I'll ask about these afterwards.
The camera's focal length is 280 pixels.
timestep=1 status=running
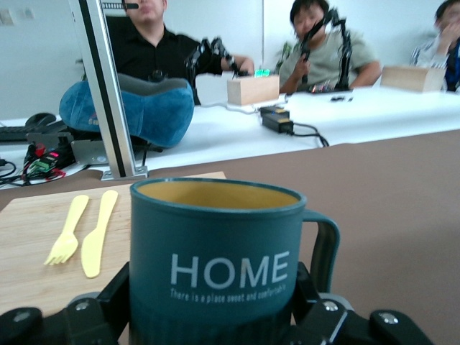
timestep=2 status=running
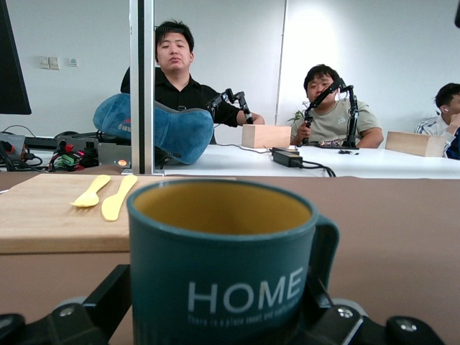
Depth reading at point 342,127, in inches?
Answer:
around 68.4 inches
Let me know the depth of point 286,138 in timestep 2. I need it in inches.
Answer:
around 49.4 inches
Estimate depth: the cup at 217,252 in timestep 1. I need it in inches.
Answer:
around 3.7 inches
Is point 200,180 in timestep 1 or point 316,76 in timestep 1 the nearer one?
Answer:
point 200,180 in timestep 1
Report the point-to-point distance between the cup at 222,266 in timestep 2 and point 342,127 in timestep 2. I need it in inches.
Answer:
around 71.6 inches
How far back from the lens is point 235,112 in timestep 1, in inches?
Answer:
around 39.2 inches
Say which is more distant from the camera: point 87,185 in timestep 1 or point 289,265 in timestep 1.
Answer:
point 87,185 in timestep 1
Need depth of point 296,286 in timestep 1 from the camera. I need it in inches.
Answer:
around 4.9 inches
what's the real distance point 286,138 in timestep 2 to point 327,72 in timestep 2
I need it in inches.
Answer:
around 24.2 inches
